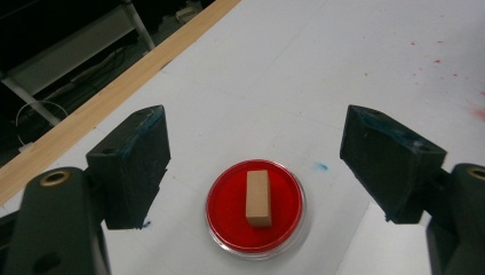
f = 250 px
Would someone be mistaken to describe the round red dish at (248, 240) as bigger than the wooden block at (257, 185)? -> No
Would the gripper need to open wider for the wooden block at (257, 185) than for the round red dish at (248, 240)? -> No
